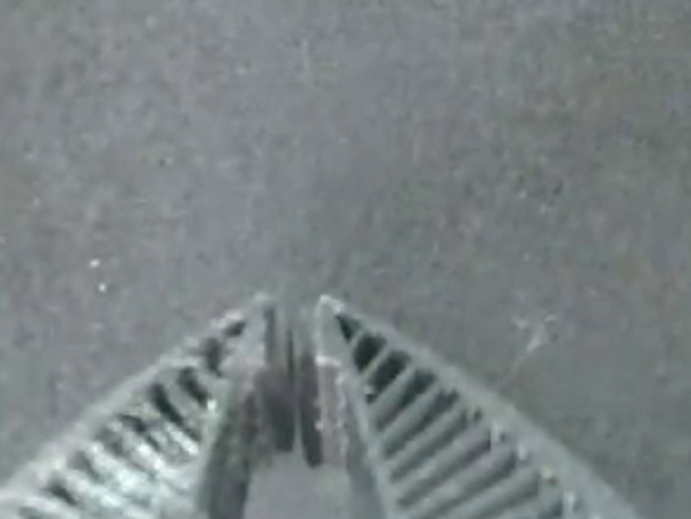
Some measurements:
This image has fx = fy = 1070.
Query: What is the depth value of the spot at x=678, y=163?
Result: 15.0 cm
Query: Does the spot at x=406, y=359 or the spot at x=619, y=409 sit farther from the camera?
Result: the spot at x=619, y=409
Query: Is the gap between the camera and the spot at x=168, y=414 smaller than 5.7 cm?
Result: no
